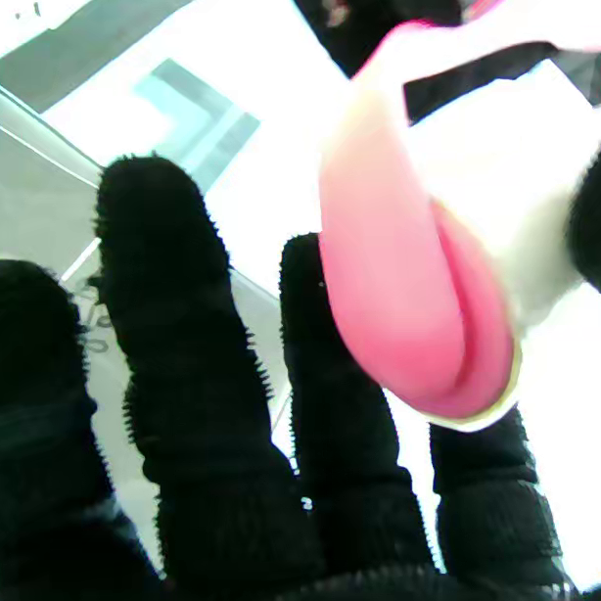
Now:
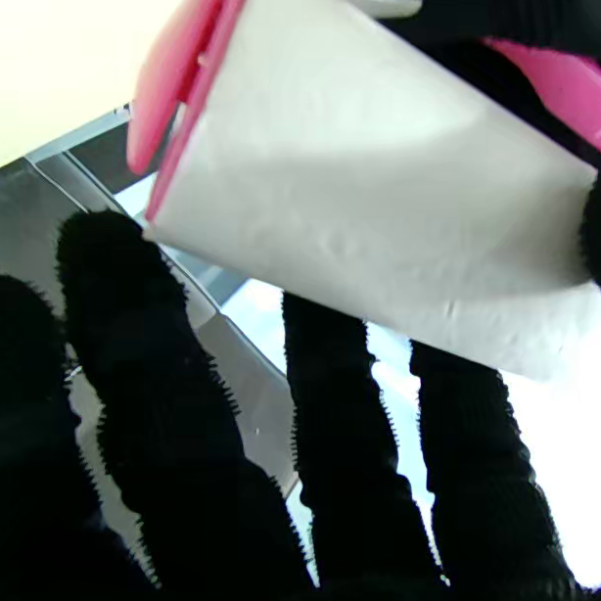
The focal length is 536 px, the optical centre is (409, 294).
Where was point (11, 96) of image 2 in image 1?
out of view
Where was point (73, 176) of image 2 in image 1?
out of view
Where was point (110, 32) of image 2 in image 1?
out of view
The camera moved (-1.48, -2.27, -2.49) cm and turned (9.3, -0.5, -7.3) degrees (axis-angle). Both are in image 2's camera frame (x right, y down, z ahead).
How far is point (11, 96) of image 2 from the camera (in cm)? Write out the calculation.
Match in image 1: out of view, so can't triangulate
Depth ≈ 32.6 cm
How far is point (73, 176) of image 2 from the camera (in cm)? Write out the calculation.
Match in image 1: out of view, so can't triangulate
Depth ≈ 51.0 cm
